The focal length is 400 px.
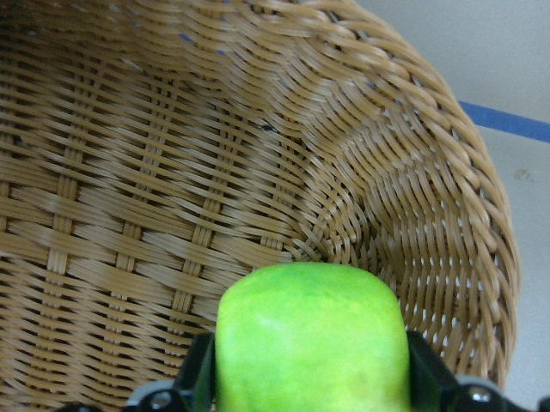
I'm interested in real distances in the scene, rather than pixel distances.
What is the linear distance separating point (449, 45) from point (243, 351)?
0.18m

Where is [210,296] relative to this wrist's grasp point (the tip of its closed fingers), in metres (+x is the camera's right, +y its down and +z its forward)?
(-0.045, -0.014, 0.036)

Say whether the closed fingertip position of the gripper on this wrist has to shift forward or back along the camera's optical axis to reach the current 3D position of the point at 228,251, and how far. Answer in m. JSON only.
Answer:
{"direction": "forward", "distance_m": 0.035}

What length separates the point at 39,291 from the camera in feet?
0.62

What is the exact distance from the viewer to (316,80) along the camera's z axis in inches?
6.30

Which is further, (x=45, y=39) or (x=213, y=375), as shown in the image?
(x=45, y=39)

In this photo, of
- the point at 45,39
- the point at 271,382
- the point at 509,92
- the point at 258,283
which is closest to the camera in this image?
the point at 271,382

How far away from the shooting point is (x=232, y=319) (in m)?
0.15

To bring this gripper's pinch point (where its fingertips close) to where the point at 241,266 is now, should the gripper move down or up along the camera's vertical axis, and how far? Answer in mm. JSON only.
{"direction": "up", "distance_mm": 29}

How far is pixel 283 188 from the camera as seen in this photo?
0.639 feet

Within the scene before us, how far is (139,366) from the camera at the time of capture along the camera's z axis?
0.20m

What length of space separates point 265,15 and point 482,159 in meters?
0.09

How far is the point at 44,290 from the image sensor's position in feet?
0.62

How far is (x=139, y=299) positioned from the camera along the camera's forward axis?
19.3 cm

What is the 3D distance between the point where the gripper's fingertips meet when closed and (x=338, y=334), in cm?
3.0

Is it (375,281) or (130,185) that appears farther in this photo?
(130,185)

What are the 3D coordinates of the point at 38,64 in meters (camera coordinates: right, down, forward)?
(-0.109, -0.063, 0.179)

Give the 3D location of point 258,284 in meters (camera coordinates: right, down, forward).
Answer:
(-0.008, 0.031, 0.152)

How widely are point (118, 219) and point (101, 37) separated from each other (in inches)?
3.24

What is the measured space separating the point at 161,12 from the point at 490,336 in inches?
6.96

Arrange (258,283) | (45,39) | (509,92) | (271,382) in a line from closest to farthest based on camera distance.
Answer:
1. (271,382)
2. (258,283)
3. (45,39)
4. (509,92)

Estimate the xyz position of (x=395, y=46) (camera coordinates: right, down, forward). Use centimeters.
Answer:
(3.9, -5.4, 13.6)

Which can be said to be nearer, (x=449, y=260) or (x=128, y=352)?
(x=449, y=260)

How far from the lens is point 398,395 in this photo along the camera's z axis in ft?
0.45

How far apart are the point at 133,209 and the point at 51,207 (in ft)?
0.12

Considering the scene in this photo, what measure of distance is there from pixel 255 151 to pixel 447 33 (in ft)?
0.38

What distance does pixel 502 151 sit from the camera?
0.21m
